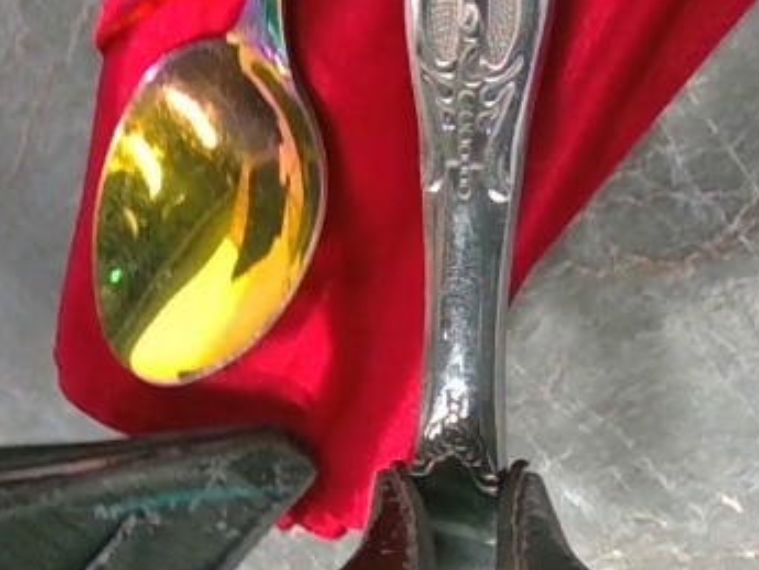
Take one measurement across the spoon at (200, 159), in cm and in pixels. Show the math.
Physical span: about 3.8 cm
Endpoints: (106, 159), (324, 159)
Apparent span = 324 - 106 = 218 px
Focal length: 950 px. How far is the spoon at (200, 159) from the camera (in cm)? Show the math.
Depth = focal length * physical span / apparent span = 950 * 3.8 / 218 = 16.6 cm
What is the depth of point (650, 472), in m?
0.186
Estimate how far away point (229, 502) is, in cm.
19.4
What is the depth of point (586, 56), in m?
0.127
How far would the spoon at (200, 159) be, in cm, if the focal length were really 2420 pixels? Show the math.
Depth = focal length * physical span / apparent span = 2420 * 3.8 / 218 = 42.2 cm
